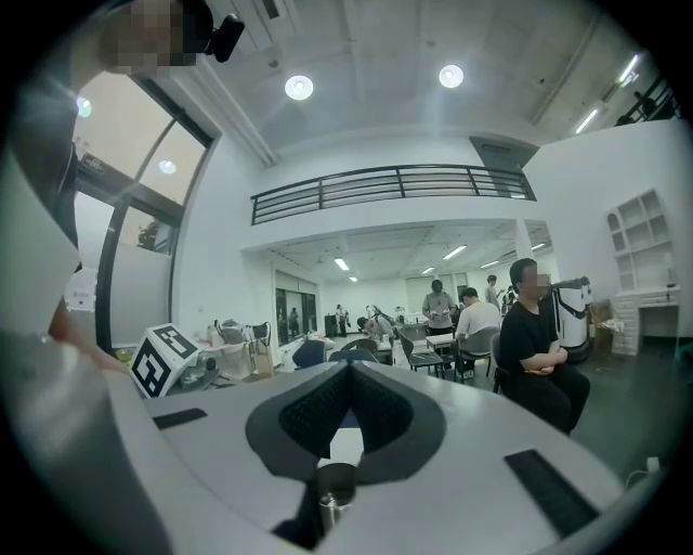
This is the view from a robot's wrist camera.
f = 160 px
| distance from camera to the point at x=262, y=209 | 125in |
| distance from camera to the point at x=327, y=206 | 117in |
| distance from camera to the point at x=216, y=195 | 90in |
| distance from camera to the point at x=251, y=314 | 122in |
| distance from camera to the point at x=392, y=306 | 217in |
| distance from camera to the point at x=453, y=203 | 96in |
